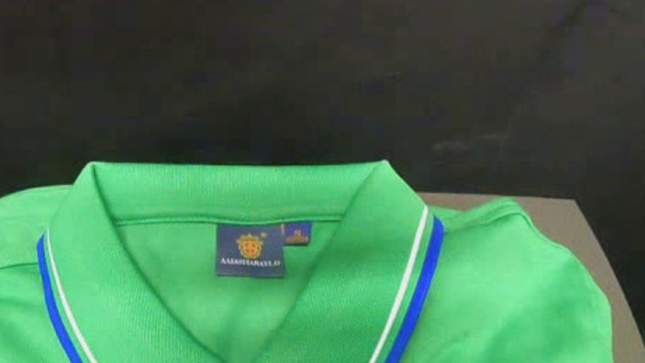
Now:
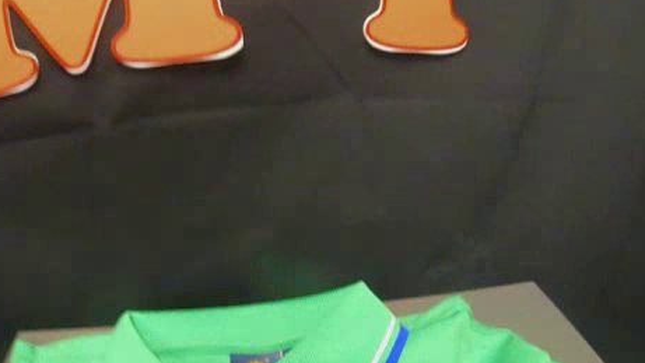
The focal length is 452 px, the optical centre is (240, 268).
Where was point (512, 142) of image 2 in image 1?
[549, 30]
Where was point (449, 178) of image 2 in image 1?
[475, 52]
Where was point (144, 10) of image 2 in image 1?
out of view
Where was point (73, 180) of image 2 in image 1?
[40, 25]
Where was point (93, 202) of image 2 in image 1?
[62, 48]
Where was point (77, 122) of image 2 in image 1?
out of view
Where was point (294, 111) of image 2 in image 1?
out of view
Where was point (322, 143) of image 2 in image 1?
out of view
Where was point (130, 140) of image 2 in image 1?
out of view
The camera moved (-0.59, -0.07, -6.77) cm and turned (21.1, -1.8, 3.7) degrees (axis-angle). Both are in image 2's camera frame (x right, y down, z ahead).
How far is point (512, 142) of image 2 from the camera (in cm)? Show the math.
Same point in image 1: (549, 30)
Lens distortion: too large to triangulate
Depth by eye ~ 56.6 cm
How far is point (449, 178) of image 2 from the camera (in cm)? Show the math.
Same point in image 1: (475, 52)
Lens distortion: too large to triangulate
Depth by eye ~ 60.2 cm
